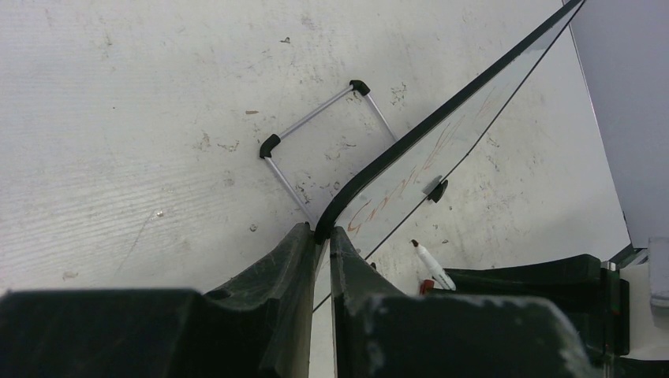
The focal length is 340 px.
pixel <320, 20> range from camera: 38.3cm
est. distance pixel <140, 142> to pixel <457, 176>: 36.9cm
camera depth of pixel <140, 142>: 27.4cm
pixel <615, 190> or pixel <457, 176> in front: Pixel <457, 176>
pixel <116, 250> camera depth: 25.5cm
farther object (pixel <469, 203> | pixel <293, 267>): Pixel <469, 203>
